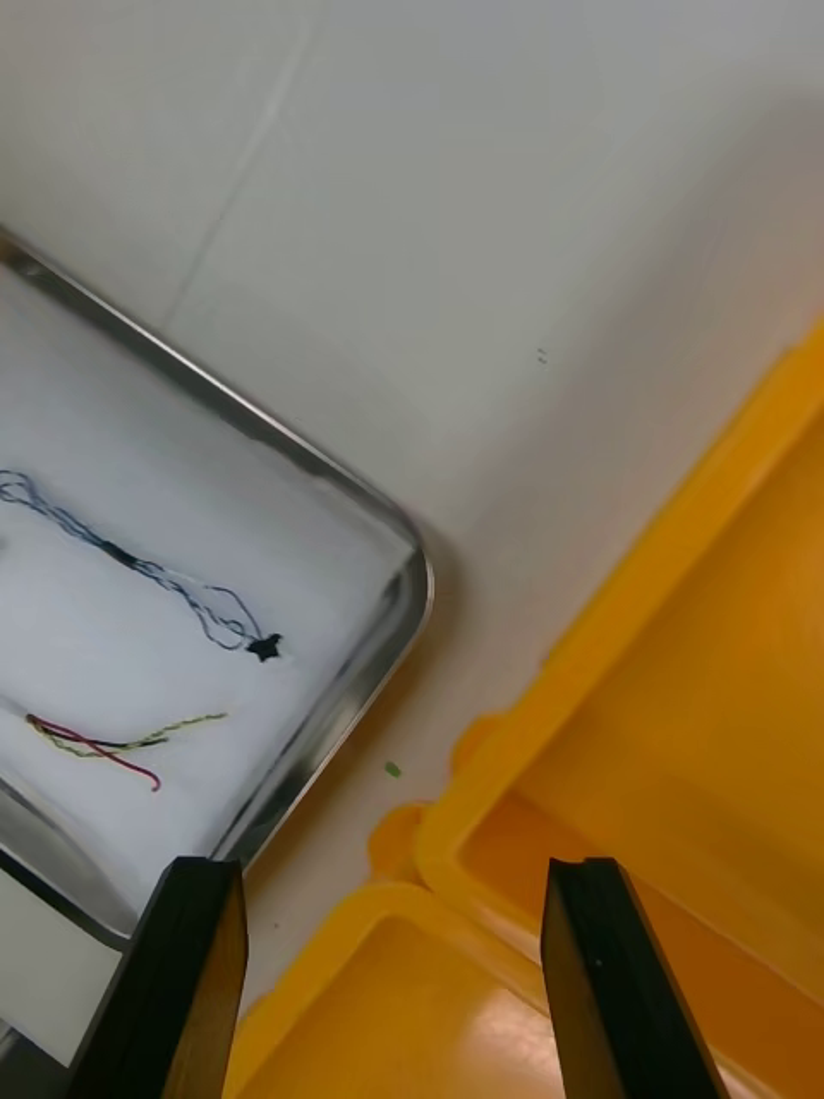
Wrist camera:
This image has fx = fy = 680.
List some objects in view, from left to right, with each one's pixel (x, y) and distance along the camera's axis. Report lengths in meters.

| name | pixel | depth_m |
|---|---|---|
| silver metal tray | [47, 861] | 0.327 |
| red and yellow wire | [69, 740] | 0.332 |
| blue wire bundle | [239, 629] | 0.299 |
| yellow plastic bin | [397, 995] | 0.331 |
| yellow plastic bin | [675, 732] | 0.280 |

